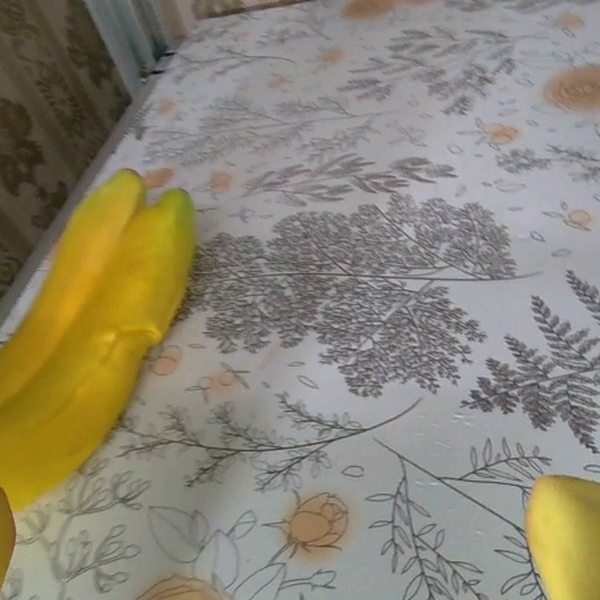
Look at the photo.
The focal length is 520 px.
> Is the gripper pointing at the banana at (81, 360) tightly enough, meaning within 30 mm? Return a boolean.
false
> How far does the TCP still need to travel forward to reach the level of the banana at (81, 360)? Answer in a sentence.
The forward offset of the banana at (81, 360) from the gripper's fingertips along the tool axis is 9.9 cm.
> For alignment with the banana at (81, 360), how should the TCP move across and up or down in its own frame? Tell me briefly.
Move 6.9 cm to the left and 2.7 cm down.
